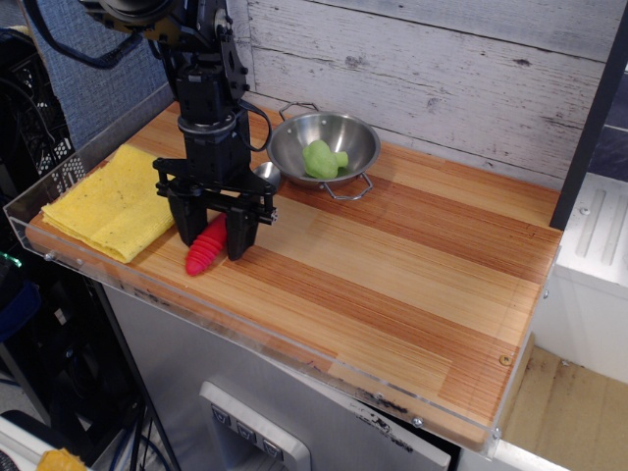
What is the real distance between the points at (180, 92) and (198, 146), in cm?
4.0
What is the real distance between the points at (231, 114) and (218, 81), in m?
0.033
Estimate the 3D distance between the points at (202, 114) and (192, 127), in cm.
1.1
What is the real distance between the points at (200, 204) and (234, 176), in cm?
3.8
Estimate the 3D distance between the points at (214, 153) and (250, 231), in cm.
7.9
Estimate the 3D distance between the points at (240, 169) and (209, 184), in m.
0.030
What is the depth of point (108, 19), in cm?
31.8
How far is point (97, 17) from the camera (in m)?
0.316
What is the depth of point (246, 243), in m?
0.467
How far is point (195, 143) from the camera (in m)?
0.415
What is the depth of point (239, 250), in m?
0.452
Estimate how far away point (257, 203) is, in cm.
44.1
